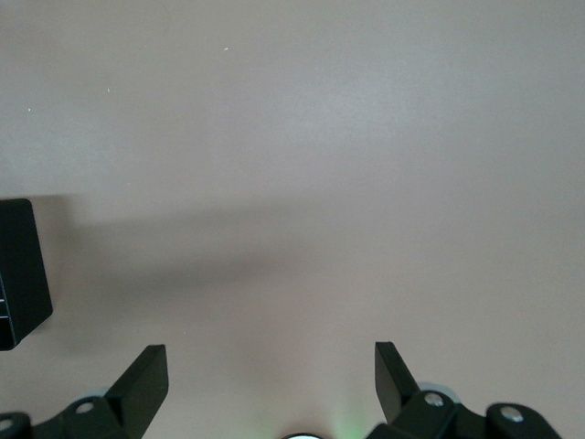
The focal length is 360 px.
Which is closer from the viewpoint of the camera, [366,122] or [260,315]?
[366,122]

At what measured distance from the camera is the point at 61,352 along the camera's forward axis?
26.56 inches

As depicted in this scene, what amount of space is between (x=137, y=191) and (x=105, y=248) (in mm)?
123

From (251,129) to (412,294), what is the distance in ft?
1.320

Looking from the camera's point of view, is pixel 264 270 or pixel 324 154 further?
pixel 264 270

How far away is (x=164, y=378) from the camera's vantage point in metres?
0.153

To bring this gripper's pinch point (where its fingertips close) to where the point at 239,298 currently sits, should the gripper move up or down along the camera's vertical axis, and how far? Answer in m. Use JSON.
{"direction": "down", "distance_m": 0.081}

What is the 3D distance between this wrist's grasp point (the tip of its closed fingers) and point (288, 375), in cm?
55.8

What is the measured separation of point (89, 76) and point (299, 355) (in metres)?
0.606

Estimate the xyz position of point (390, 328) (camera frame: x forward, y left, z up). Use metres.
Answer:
(0.646, -0.176, -0.198)

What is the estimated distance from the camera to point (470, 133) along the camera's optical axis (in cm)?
57.8

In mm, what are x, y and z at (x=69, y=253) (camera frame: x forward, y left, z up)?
(636, 408, -60)

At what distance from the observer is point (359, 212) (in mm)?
608

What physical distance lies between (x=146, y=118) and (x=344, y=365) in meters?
0.563

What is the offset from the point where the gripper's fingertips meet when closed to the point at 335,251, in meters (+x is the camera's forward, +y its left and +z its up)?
(0.458, -0.083, 0.005)

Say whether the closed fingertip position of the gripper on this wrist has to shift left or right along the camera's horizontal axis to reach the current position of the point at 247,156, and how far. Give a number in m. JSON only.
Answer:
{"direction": "left", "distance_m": 0.069}

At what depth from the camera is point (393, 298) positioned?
2.086ft

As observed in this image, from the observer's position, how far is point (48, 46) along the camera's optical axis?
0.569 metres

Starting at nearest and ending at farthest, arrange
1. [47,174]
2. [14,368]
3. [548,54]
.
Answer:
[548,54] → [47,174] → [14,368]

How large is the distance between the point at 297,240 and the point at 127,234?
0.992 ft

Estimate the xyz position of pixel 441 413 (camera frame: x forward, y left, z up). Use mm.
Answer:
(98, -41, -54)

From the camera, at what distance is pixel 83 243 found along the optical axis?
2.073 ft

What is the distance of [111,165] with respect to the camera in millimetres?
604

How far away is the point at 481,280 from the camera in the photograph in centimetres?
62.5

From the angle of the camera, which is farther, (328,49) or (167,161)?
(167,161)

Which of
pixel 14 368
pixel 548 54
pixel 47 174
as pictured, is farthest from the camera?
pixel 14 368

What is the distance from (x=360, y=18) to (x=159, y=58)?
32.7 centimetres
